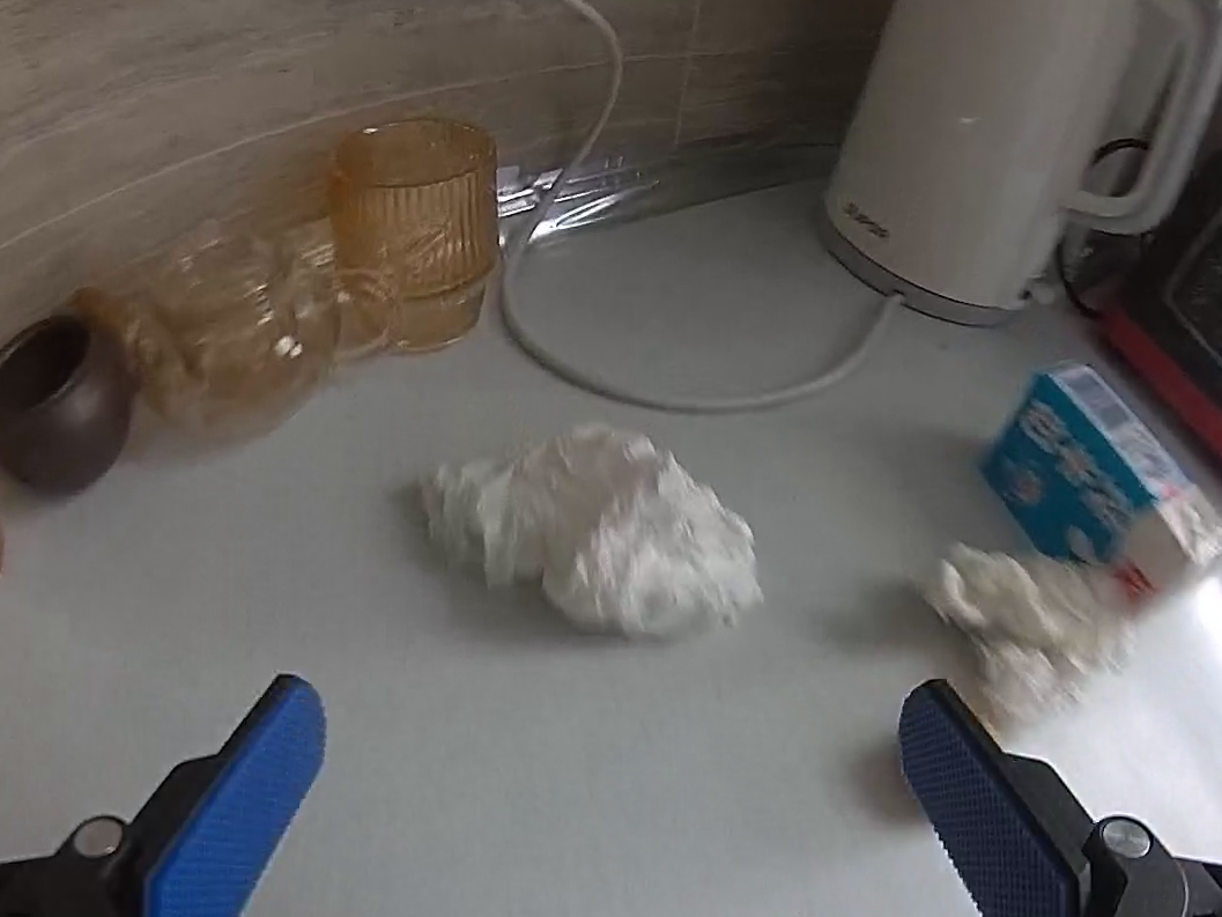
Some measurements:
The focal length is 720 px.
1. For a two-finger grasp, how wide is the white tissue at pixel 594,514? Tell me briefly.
About 84 mm, judging by the image.
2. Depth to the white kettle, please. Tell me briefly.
249 mm, roughly.
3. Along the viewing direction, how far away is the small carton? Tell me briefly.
246 mm from the camera.
